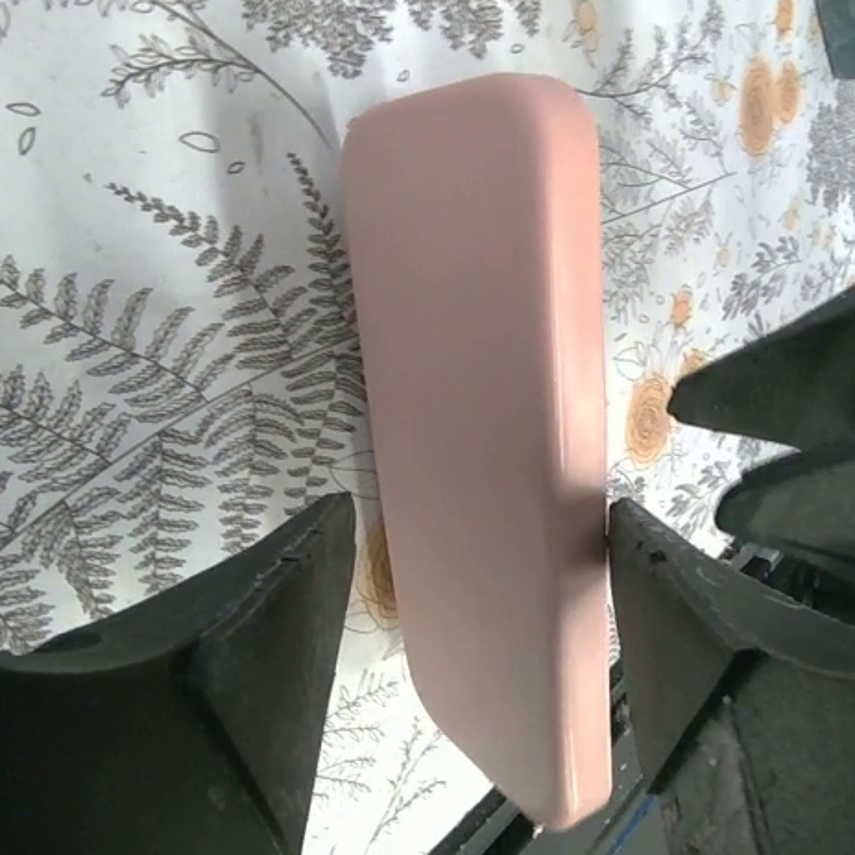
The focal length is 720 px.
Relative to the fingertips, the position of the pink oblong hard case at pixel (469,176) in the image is higher.
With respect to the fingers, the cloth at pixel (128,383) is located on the left.
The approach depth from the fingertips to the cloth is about 2 cm.
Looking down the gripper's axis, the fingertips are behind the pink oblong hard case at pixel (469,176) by 4 cm.
